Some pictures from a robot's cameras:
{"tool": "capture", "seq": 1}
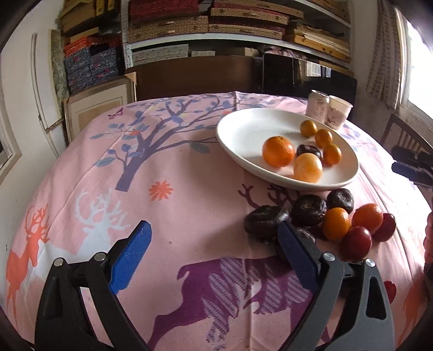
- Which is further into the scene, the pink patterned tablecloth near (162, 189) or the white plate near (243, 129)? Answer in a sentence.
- The white plate, it's more distant.
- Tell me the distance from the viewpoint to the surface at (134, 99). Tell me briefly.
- 92.1 centimetres.
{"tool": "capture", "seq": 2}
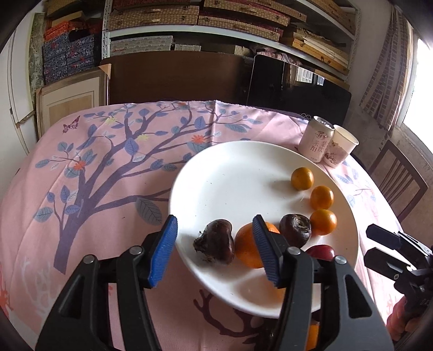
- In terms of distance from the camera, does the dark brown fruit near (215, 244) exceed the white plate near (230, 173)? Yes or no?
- No
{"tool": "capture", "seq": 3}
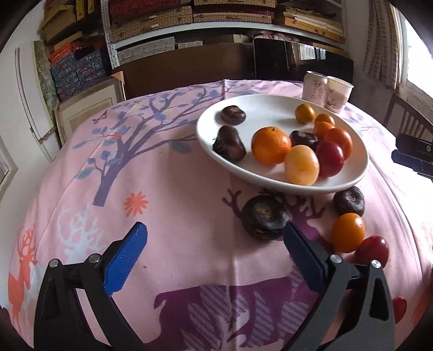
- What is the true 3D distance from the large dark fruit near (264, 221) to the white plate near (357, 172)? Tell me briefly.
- About 13.8 centimetres.
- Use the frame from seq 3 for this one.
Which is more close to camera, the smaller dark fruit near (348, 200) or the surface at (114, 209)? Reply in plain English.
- The smaller dark fruit near (348, 200), by the look of it.
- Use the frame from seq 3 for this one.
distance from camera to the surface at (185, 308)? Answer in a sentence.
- Its depth is about 9.8 centimetres.
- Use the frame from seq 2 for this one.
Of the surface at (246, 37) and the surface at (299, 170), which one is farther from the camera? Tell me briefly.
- the surface at (246, 37)
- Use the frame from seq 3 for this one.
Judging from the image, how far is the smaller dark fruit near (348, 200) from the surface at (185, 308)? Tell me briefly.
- approx 18.0 centimetres
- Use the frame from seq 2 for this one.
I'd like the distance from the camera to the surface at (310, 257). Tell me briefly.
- Close to 6.5 centimetres.
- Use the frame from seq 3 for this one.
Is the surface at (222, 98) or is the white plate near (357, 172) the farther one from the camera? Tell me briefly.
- Farther: the surface at (222, 98)
